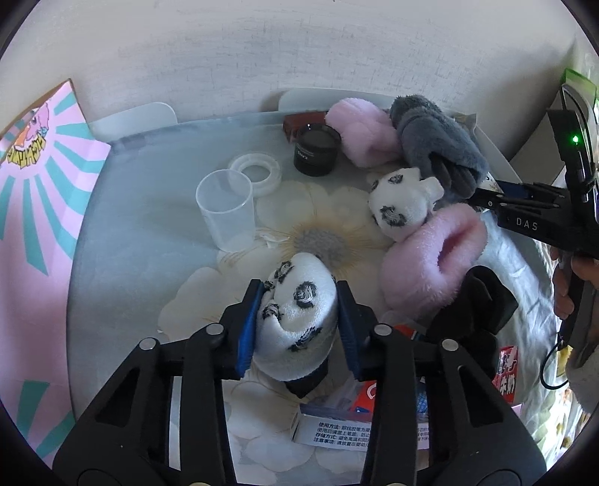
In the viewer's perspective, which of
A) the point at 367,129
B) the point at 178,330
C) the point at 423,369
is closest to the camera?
the point at 423,369

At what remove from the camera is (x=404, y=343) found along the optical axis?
0.227 ft

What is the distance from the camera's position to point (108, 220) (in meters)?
0.161

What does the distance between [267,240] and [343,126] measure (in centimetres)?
11.5

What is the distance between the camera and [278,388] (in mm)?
119

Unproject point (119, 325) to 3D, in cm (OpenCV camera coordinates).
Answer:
(-12.9, 6.2, 12.1)

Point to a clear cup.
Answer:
(226, 209)

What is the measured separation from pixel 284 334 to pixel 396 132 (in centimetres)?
18.5

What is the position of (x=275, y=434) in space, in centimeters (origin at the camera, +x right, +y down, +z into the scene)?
(-1.3, 12.0, 10.3)

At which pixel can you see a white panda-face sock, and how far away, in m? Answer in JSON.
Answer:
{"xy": [299, 310], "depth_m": 0.096}

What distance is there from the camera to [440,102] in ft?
0.696

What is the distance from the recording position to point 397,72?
0.584 ft

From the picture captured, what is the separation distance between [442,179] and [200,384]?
7.81 inches

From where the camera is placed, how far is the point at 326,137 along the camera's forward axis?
0.589 ft

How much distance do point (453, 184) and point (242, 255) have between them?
0.181 m

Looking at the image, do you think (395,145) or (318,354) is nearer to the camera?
(318,354)

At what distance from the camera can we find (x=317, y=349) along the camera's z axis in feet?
0.315

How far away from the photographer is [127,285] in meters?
0.138

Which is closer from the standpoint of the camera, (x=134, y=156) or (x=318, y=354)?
(x=318, y=354)
